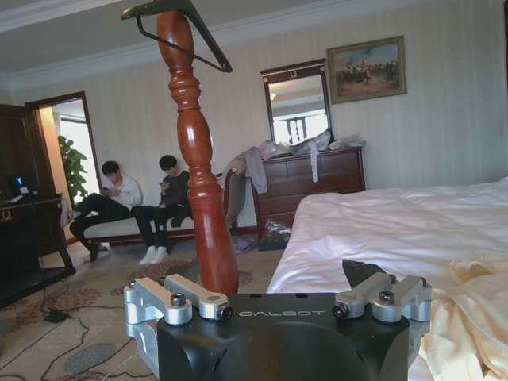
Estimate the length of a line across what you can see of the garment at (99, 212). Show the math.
Real size ~ 57.2 cm
Endpoints: (74, 235), (114, 201)
Apparent size = sqrt((114 - 74)**2 + (235 - 201)**2) = 52 px
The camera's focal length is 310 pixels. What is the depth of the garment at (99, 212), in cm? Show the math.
Distance from the camera = focal length * real size / apparent size = 310 * 57.2 / 52 = 341.0 cm
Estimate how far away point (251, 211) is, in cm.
390.5
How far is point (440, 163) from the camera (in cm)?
344.8
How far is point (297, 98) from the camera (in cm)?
360.4
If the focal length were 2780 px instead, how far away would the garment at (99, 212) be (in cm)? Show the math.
Distance from the camera = focal length * real size / apparent size = 2780 * 57.2 / 52 = 3058.0 cm
